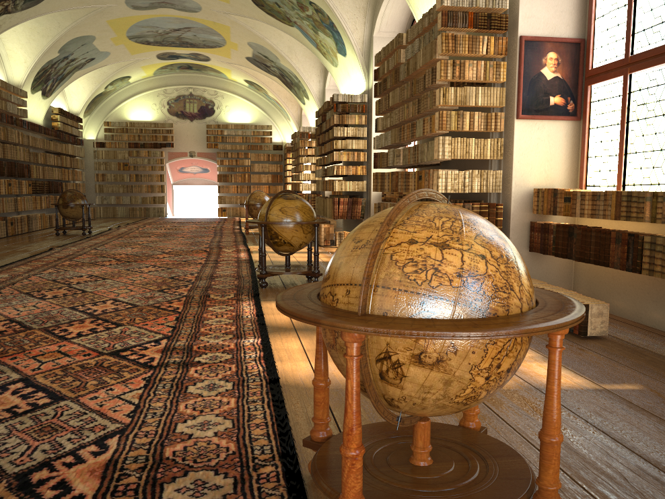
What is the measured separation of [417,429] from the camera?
259 centimetres

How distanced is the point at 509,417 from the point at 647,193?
9.49 ft

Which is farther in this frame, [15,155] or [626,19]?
[15,155]

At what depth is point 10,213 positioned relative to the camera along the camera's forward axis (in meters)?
21.0

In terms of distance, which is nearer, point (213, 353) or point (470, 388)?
point (470, 388)

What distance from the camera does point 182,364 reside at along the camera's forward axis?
4.82 m

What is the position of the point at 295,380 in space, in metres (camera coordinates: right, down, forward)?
(-0.28, 0.99, 4.52)

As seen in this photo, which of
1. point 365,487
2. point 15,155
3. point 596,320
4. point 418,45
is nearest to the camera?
point 365,487

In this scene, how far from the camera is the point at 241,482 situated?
2.86 metres

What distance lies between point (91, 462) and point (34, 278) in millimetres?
7316

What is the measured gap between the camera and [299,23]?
56.7ft

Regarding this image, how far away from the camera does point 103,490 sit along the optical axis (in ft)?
9.11

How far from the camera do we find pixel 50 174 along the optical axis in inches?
925

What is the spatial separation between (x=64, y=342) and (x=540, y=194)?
5.57 meters

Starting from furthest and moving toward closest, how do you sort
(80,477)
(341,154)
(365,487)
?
1. (341,154)
2. (80,477)
3. (365,487)

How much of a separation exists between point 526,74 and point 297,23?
1151cm

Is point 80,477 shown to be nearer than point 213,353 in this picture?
Yes

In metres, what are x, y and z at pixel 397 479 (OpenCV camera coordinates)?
(0.27, 0.96, 2.48)

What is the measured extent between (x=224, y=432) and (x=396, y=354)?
1.69 m

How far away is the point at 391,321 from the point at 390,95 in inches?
319

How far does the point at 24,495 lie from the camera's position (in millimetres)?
2740

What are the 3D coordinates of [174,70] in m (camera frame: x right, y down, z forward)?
(-8.02, -9.09, 30.52)

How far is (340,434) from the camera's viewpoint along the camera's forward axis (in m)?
2.92
